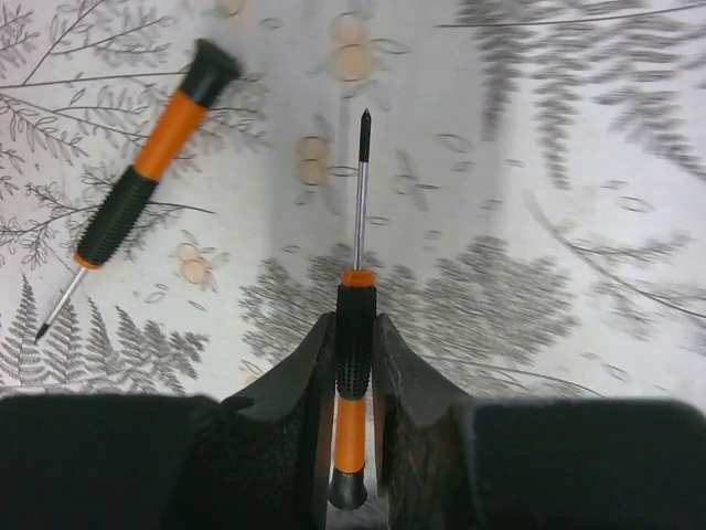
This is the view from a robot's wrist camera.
Q: How far is point (302, 202) from where the picture was taken?
A: approx. 6 inches
Q: Estimate the distance between the camera and point (621, 279).
A: approx. 6 inches
Q: Which is the far one, point (511, 284) or point (77, 374)?
A: point (77, 374)
Q: How far away from the viewer does point (119, 31) sit?
A: approx. 6 inches
Q: So how far away from us is point (14, 234) in this picture?
A: approx. 7 inches
Q: distance point (302, 202) and point (14, 234)
A: approx. 5 inches
